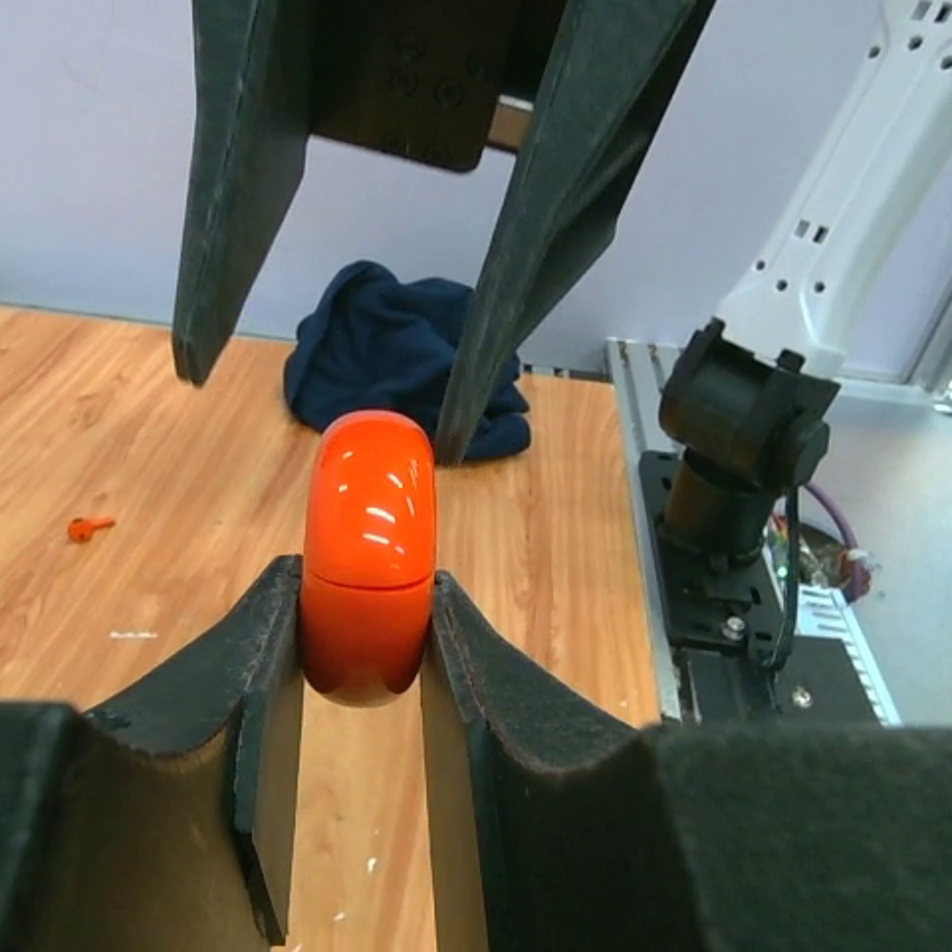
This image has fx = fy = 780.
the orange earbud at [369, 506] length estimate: 5 cm
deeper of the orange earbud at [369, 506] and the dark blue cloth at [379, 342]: the dark blue cloth
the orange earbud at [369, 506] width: 2 cm
